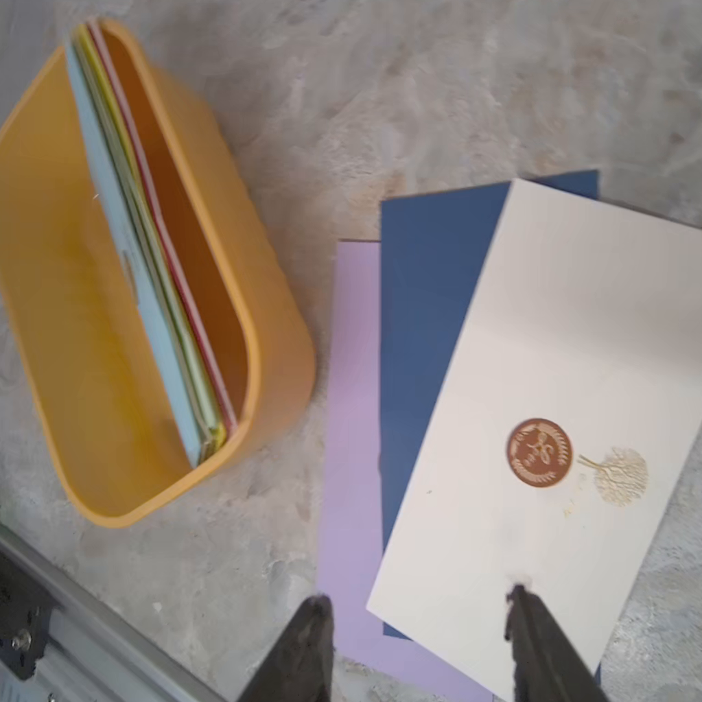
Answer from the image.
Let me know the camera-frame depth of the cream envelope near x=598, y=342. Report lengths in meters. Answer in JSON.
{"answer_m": 0.216}
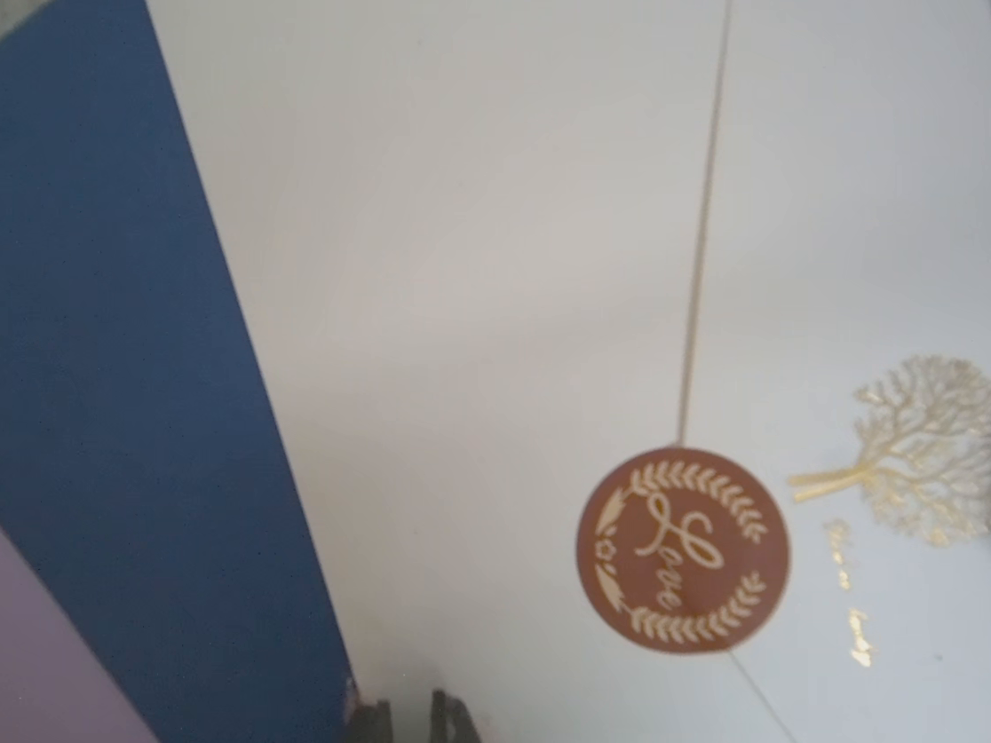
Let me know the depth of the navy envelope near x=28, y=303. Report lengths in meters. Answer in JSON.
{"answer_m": 0.087}
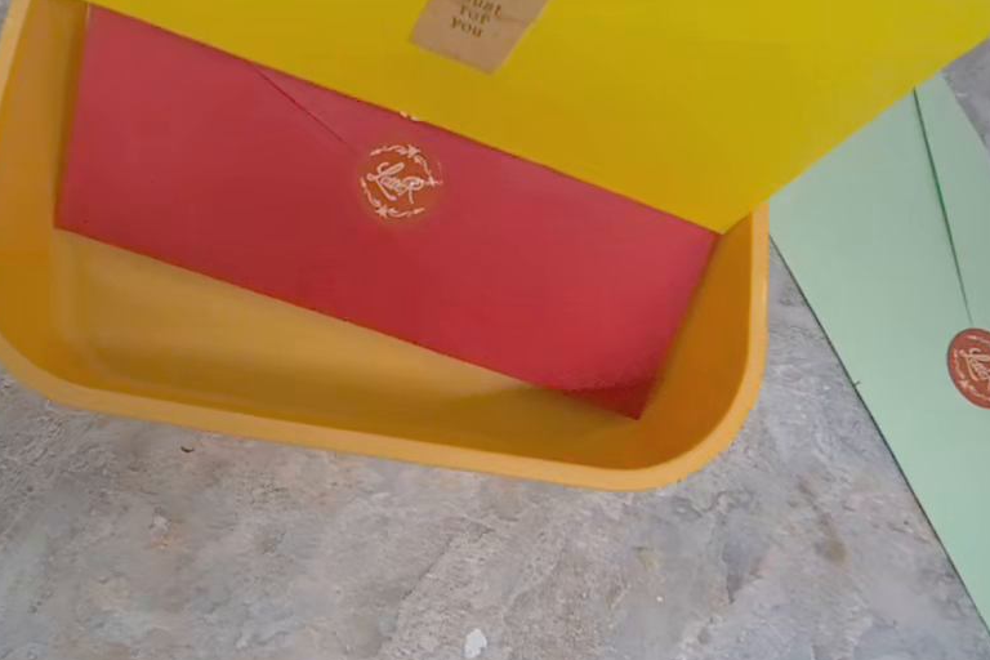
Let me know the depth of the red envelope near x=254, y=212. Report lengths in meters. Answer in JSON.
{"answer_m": 0.288}
